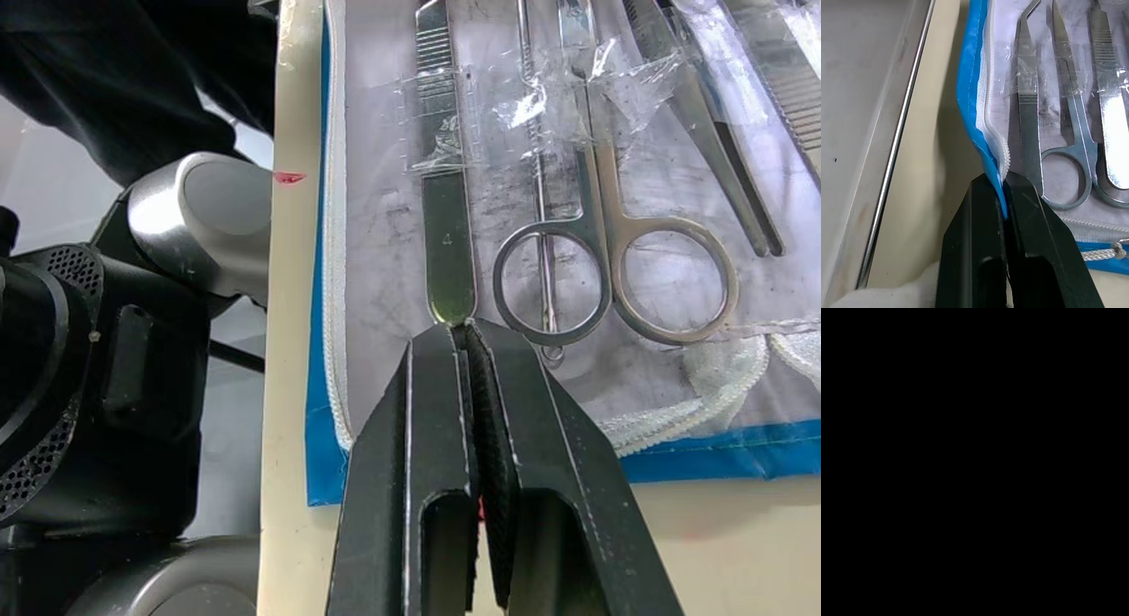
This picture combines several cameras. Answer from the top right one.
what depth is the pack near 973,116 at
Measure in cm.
10.2 cm
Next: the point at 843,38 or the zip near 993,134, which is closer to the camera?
The zip near 993,134
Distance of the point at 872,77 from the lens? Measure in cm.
15.5 cm
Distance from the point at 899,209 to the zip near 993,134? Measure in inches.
2.1 in
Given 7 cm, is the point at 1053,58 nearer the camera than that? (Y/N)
N
